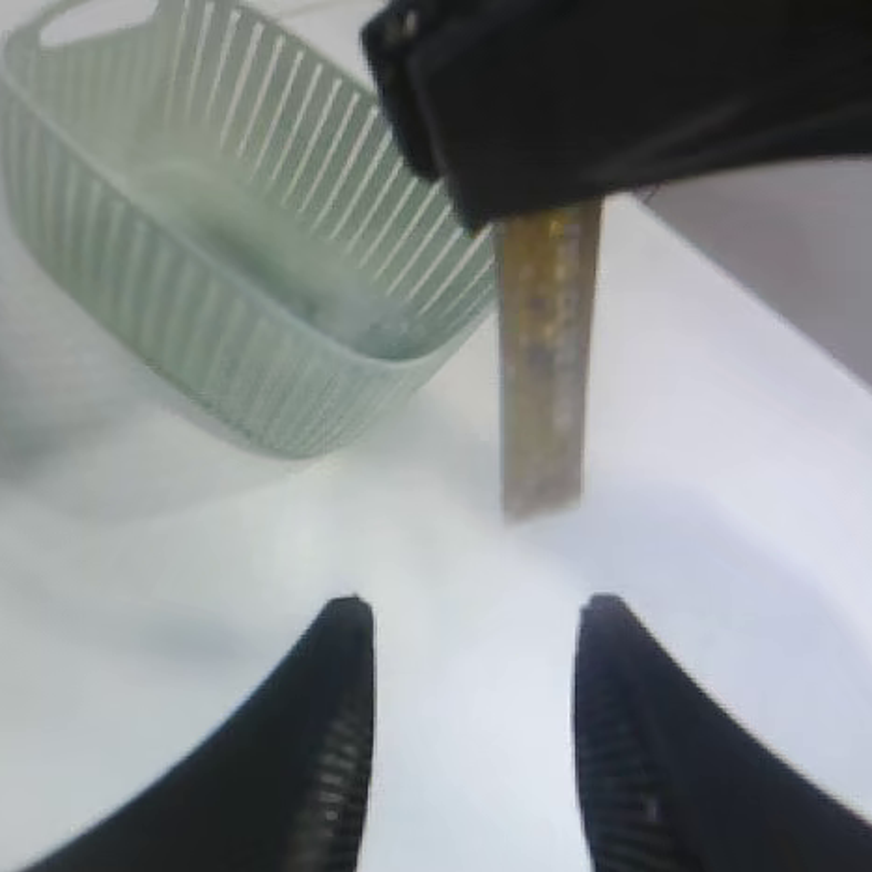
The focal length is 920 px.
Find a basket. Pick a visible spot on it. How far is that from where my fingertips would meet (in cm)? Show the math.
Where the fingertips would meet: at (477, 659), depth: about 12.0 cm
Basket: at (217, 318), depth: about 35.0 cm
Ahead = object depth - fingertip depth = 35.0 - 12.0 = 23.0 cm
Right of the fingertips: about -9.5 cm
Down from the fingertips: about -7.0 cm
Distance = sqrt(ahead^2 + right^2 + down^2) = sqrt(23.0^2 + (-9.5)^2 + (-7.0)^2) = 25.9 cm
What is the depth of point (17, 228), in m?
0.417
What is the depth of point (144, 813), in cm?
7.2
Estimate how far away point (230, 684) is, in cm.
33.9
